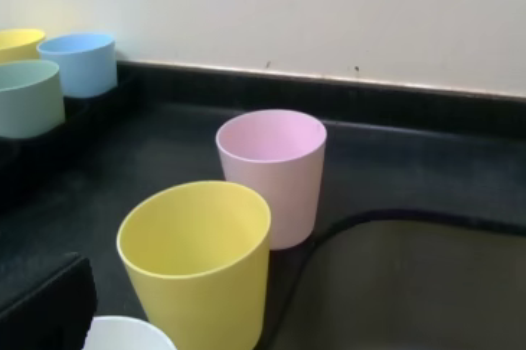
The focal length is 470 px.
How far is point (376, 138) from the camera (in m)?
0.486
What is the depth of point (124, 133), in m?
0.497
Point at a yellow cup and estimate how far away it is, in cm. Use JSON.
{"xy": [195, 234], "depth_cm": 27.8}
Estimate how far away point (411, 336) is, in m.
0.304
